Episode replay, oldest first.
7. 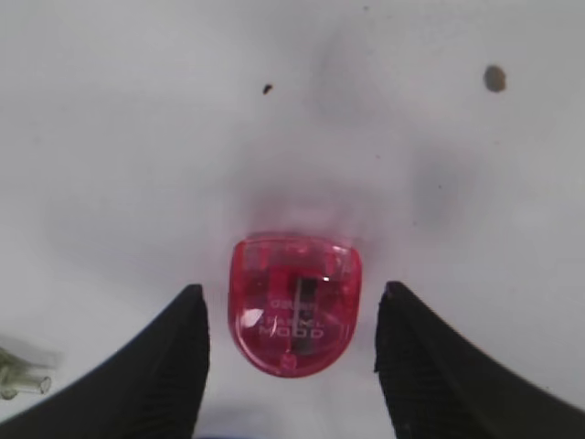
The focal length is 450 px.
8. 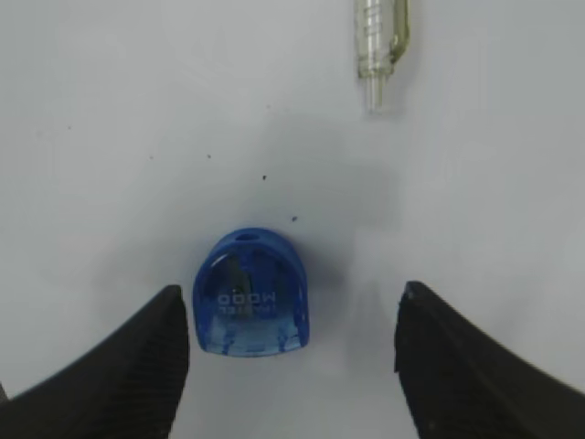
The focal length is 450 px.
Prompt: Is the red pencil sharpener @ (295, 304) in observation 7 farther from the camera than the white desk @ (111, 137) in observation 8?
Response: no

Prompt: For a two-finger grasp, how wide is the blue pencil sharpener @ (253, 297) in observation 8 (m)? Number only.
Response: 0.036

